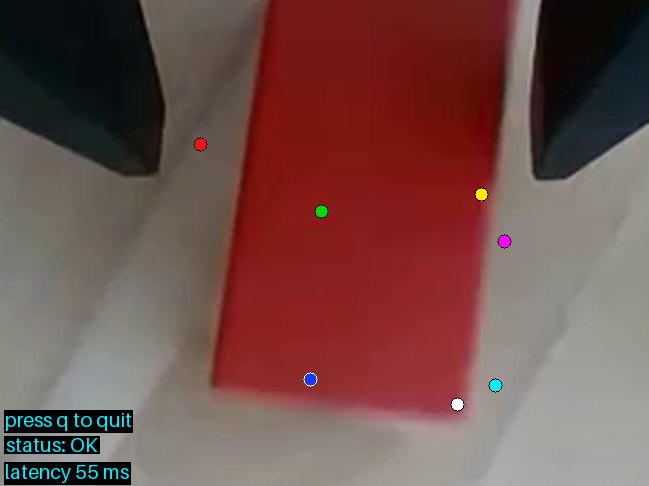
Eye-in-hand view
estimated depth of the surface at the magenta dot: 135 mm
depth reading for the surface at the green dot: 104 mm
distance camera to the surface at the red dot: 134 mm
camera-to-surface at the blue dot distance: 102 mm
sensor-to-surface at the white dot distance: 103 mm
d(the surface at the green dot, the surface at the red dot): 36 mm
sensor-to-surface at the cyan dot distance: 132 mm
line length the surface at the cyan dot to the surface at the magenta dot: 22 mm
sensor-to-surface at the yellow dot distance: 105 mm
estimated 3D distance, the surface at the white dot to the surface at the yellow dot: 25 mm
